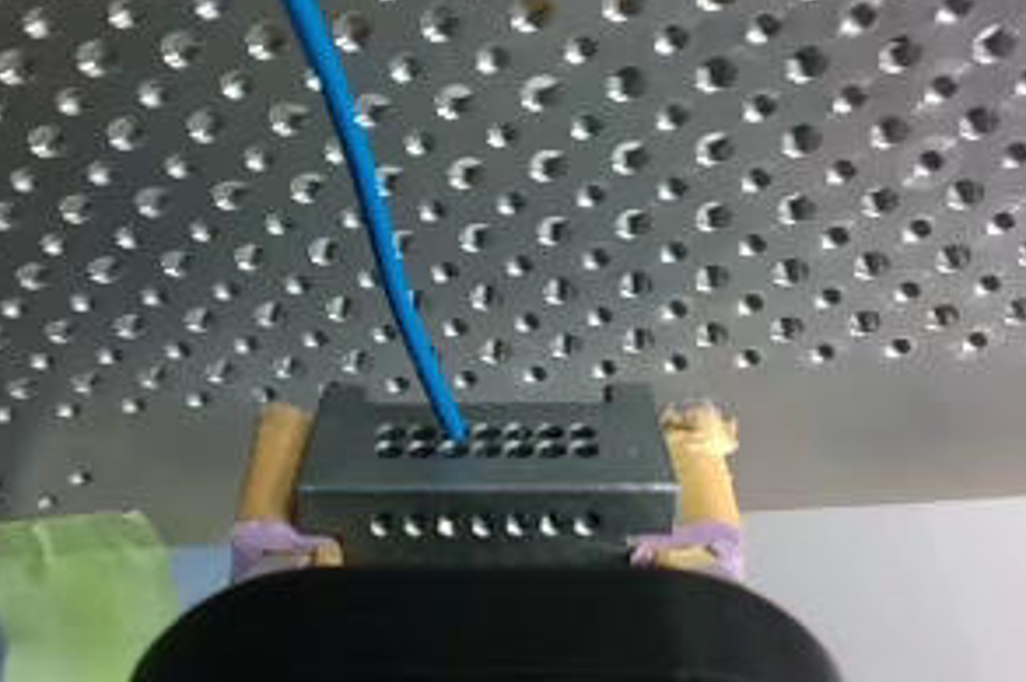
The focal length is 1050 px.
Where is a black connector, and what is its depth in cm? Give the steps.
Location: (484, 487)
Endpoints: (299, 473), (670, 473)
Apparent size = 670 - 299 = 371 px
True size ≈ 3.8 cm
Depth = focal length * true size / apparent size = 1050 * 3.8 / 371 = 10.8 cm
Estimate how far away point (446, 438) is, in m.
0.115
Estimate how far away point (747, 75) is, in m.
0.240
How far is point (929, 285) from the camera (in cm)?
27.6
